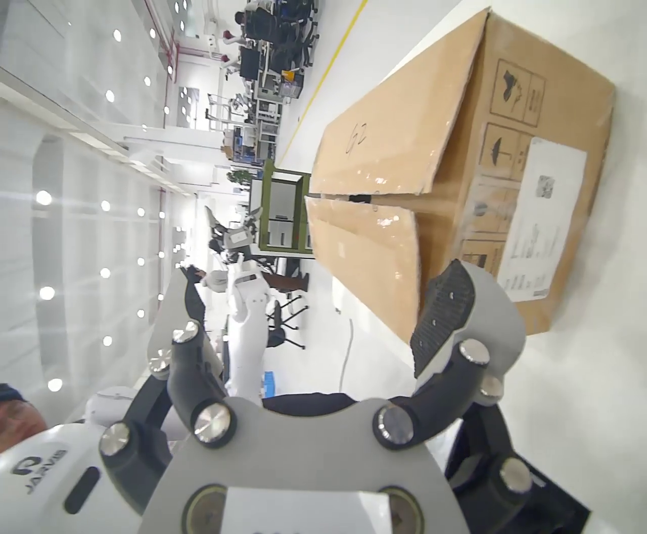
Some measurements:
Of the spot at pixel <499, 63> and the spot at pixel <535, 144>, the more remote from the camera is the spot at pixel <535, 144>.
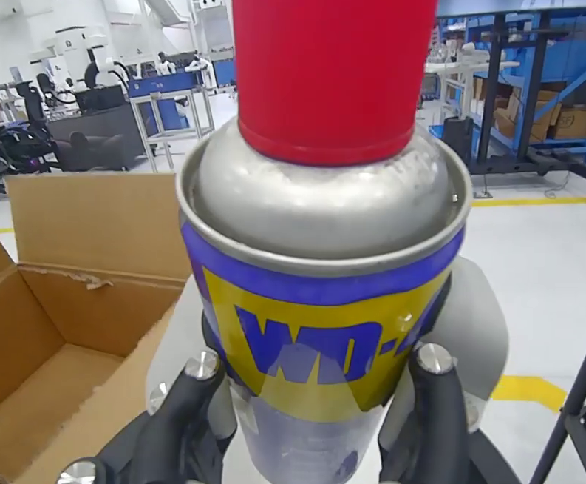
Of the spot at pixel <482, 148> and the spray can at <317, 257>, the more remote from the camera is the spot at pixel <482, 148>.
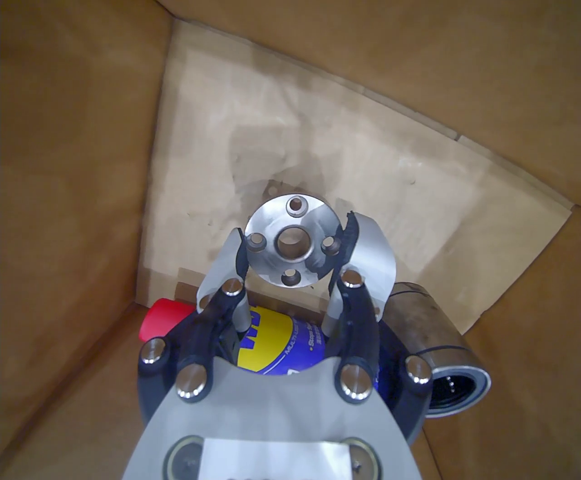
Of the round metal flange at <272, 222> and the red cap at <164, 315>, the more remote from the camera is the red cap.
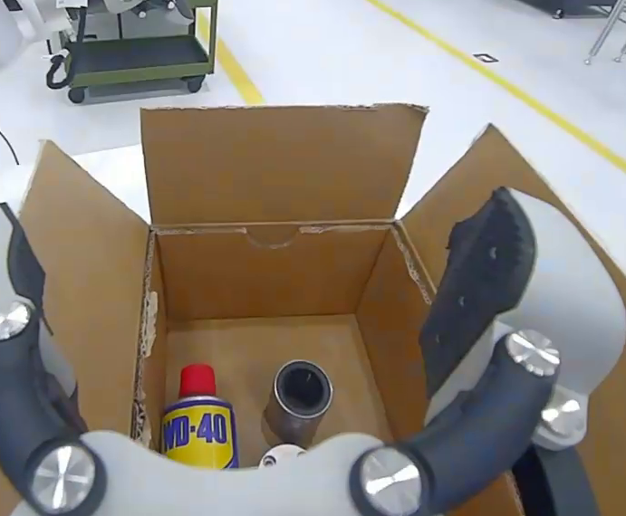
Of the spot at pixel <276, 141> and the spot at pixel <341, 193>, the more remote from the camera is the spot at pixel <341, 193>.
